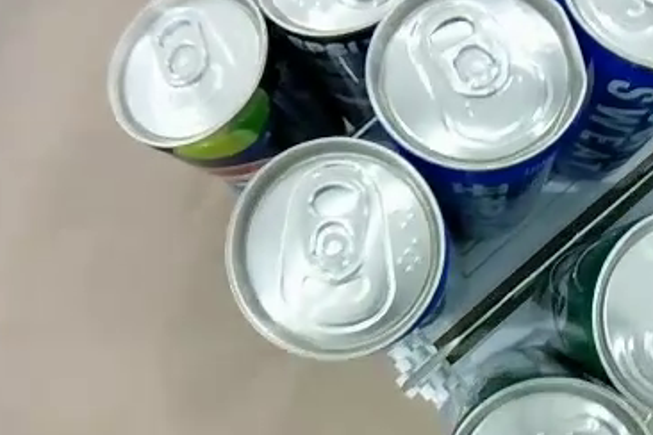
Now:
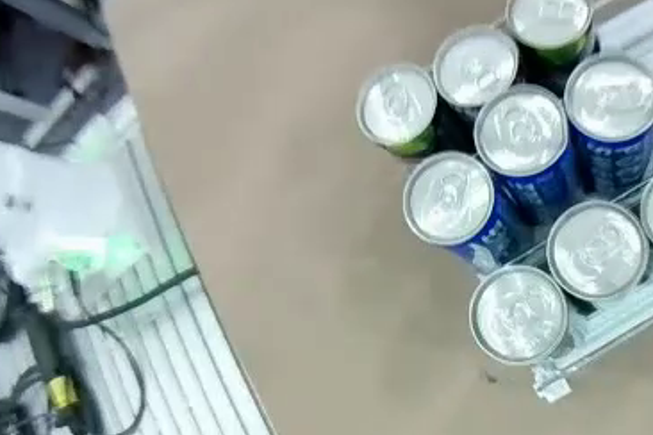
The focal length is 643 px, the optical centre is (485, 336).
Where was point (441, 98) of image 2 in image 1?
[277, 31]
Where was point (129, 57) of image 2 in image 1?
out of view
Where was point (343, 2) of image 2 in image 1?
out of view
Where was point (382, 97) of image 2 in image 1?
[156, 52]
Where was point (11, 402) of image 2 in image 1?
out of view
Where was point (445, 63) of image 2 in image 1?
out of view
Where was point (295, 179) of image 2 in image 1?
[63, 234]
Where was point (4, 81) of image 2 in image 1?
out of view
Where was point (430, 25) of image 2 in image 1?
out of view
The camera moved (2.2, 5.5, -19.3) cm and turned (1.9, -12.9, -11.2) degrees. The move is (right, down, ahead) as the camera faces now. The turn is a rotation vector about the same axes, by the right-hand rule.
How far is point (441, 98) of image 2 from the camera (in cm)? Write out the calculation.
In image 1: (277, 31)
Lens distortion: too large to triangulate
Depth by eye ≈ 36.8 cm
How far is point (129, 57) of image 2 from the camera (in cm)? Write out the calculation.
In image 1: out of view, so can't triangulate
Depth by eye ≈ 58.0 cm
